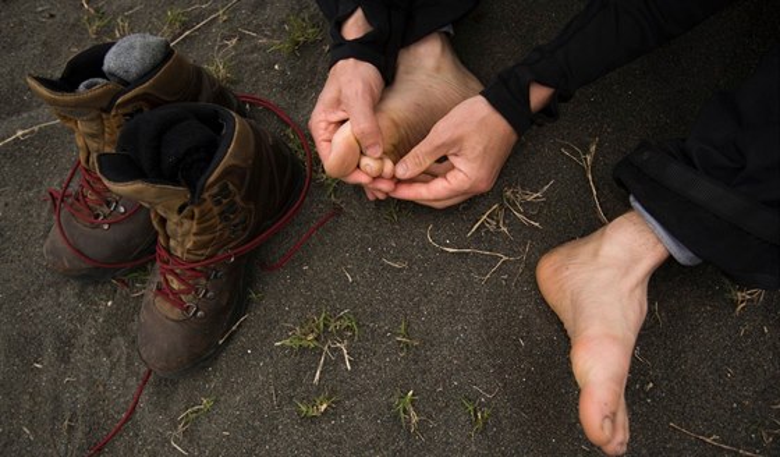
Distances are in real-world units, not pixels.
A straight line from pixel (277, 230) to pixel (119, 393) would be 27.2cm long.
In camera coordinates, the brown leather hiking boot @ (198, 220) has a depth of 93.3cm.
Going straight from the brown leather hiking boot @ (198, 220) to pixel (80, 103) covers 17.4cm.
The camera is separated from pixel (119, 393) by 103.4cm.
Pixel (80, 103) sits 91.2cm from the camera.
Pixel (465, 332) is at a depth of 98.2cm.
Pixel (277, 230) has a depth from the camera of 105.9cm.
